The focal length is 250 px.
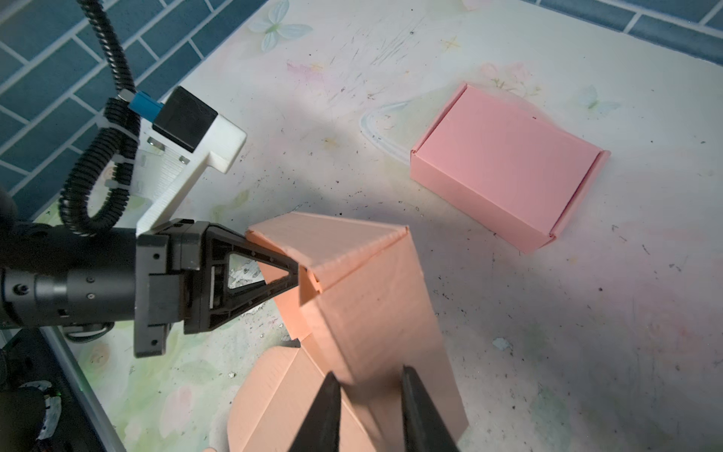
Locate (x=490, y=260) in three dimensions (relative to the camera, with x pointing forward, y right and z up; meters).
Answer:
(0.264, 0.127, -0.023)

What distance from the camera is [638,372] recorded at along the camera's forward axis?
0.219 meters

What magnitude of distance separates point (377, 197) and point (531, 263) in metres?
0.173

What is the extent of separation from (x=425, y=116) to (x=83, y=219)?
331 mm

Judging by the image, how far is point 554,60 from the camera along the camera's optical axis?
0.334 m

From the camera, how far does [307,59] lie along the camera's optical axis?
1.300 feet

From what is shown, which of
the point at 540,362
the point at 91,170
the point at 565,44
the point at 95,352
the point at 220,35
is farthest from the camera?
the point at 220,35

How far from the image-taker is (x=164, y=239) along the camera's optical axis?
14.4 centimetres

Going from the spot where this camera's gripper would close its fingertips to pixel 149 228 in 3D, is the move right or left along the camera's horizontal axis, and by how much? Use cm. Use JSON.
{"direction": "left", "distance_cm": 12.6}

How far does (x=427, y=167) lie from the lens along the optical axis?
0.267m

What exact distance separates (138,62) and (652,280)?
730mm

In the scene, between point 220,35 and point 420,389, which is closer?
point 420,389

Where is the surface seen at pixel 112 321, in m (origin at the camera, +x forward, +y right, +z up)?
(0.154, -0.155, -0.048)

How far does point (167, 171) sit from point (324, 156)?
0.193 meters

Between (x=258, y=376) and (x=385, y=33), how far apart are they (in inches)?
18.16

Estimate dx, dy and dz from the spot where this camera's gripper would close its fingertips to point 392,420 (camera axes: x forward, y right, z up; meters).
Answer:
(-0.002, 0.010, -0.012)

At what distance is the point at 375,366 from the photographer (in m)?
0.089

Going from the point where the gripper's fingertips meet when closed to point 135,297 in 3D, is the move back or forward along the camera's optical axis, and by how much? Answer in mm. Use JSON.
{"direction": "forward", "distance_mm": 56}

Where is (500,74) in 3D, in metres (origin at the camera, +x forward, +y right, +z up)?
(0.338, 0.175, 0.201)

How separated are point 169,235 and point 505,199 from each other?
262 millimetres

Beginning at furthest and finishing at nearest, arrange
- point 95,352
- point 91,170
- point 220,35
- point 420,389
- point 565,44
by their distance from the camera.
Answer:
point 220,35 → point 565,44 → point 95,352 → point 91,170 → point 420,389

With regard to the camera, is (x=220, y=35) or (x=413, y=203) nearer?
(x=413, y=203)

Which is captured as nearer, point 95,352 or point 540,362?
point 540,362

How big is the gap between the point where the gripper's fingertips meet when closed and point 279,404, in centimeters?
17.9

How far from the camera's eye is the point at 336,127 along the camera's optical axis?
346 mm

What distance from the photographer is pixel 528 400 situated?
0.731 ft

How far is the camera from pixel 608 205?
0.873 feet
